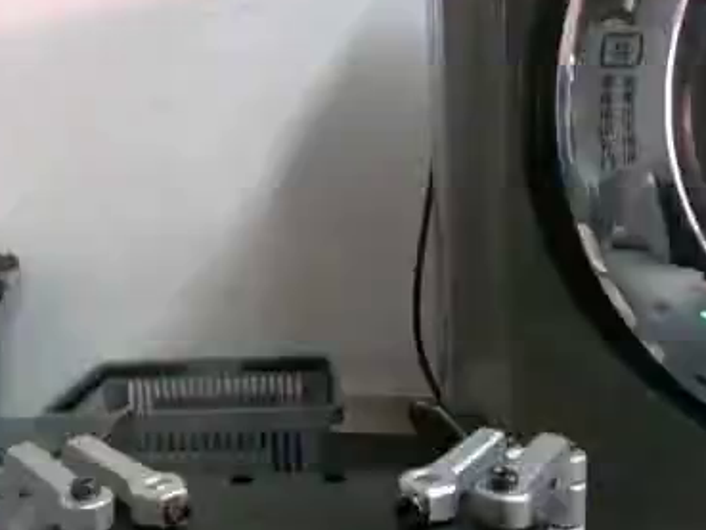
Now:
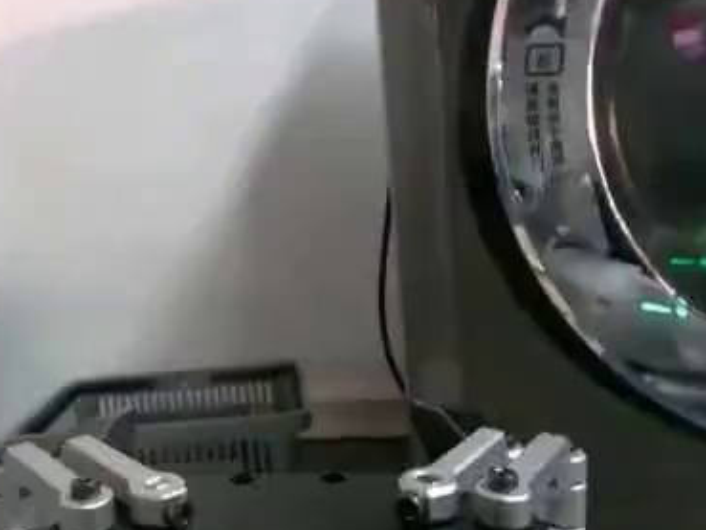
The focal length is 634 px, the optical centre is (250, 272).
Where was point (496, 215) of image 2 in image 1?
[558, 213]
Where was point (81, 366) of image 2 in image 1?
[111, 348]
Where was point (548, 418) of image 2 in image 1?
[598, 428]
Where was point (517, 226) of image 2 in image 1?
[581, 226]
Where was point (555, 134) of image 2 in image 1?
[629, 130]
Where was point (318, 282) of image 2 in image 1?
[352, 275]
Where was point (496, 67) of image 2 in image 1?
[568, 59]
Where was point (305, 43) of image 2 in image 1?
[350, 31]
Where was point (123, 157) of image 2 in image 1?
[160, 141]
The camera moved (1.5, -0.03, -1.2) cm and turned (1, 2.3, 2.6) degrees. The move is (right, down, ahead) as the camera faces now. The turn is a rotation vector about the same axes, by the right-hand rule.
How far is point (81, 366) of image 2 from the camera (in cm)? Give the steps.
In image 1: (111, 348)
Lens distortion: small
Without the rotation = (111, 348) rotated by (-1, -2.3, -2.6) degrees = (88, 367)
Disparity in x = 88 − 81 = 7 px, too small to triangulate
Depth by eye ≈ 150.5 cm
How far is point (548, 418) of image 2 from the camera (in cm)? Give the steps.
In image 1: (598, 428)
Lens distortion: small
Without the rotation = (598, 428) rotated by (-1, -2.3, -2.6) degrees = (574, 421)
Disparity in x = 574 − 548 = 26 px
Pixels from centre = 574 − 250 = 324 px
Depth = (focal length × move right − pixels from centre × move ahead) ÷ disparity = (634 × 1.5 − 324 × (-1.2)) ÷ 26 = (951 − (-388.8)) ÷ 26 = 1339.8 ÷ 26 = 51.5 cm
